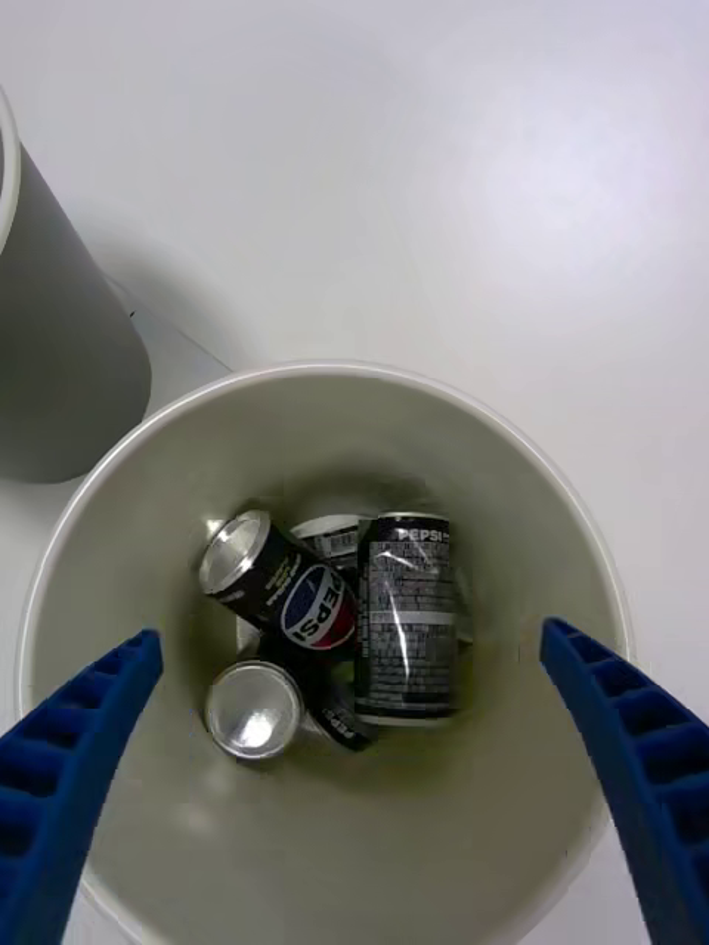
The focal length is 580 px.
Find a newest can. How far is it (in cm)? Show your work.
Location: (408, 613)
Edge pixels: (406, 513), (406, 725)
Size in the image = 725 − 513 = 212 px
Real size ≈ 10.3 cm
Distance from the camera = focal length × real size ÷ size in the image = 580 × 10.3 ÷ 212 = 28.2 cm
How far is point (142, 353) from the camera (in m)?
0.432
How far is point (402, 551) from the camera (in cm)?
30.2
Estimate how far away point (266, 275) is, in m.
0.469
